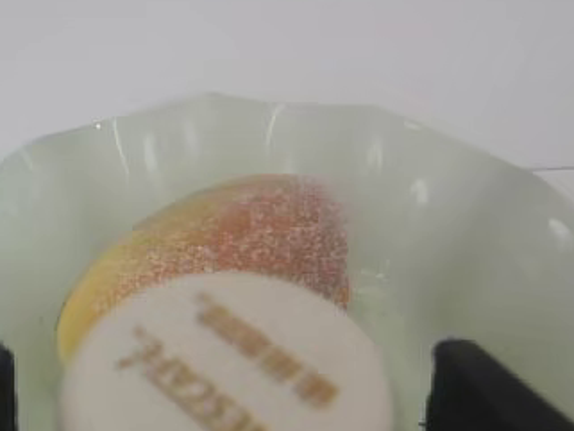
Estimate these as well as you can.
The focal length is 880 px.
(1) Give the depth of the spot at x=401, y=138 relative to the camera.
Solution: ~33.2 centimetres
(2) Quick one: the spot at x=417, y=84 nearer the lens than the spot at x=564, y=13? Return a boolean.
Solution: true
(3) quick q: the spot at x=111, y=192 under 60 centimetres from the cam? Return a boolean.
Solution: true
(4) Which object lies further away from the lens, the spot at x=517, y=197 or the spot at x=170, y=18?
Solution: the spot at x=170, y=18
